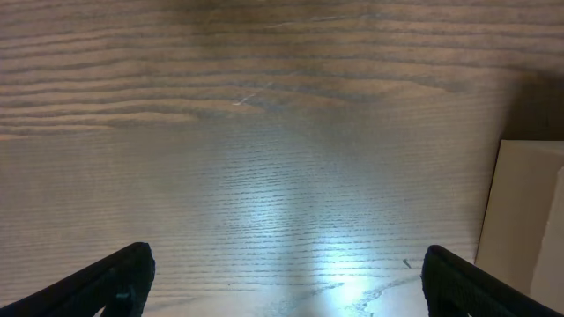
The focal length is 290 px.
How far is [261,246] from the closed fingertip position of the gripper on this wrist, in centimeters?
19.8

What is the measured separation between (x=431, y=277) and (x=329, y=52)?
0.654 ft

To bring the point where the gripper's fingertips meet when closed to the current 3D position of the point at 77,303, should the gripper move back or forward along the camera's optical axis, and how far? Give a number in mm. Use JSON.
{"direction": "back", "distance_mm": 31}

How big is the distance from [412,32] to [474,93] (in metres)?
0.080

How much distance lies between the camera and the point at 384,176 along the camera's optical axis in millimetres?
270

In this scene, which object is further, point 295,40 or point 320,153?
point 320,153

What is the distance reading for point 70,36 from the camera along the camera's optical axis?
0.769ft

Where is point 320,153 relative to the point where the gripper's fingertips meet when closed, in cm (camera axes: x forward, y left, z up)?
(16.8, -3.4, 3.9)

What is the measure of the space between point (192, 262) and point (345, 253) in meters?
0.154

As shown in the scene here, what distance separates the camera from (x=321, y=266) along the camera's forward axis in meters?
0.292

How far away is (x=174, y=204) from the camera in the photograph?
272 millimetres

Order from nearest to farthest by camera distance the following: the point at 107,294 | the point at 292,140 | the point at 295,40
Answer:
the point at 107,294, the point at 295,40, the point at 292,140

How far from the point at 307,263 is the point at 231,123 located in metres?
0.159

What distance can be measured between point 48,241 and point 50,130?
11.2cm

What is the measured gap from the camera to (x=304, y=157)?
0.864 feet

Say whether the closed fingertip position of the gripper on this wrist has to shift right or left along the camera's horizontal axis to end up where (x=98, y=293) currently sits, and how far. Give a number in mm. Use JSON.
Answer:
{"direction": "left", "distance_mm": 46}

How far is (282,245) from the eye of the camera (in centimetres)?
28.5

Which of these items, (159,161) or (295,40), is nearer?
(295,40)

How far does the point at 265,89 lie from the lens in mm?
248

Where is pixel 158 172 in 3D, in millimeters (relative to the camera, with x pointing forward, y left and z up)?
(264, 117, -12)

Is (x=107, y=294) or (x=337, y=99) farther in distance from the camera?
(x=337, y=99)

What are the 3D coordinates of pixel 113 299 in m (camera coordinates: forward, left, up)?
(0.080, 0.048, -0.040)

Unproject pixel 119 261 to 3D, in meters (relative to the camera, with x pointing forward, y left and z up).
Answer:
(0.080, 0.047, -0.029)

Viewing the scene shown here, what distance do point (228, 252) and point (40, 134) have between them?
20.2 centimetres

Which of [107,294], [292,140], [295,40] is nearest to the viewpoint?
[107,294]

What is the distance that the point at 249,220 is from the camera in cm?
27.7

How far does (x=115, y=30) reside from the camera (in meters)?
0.234
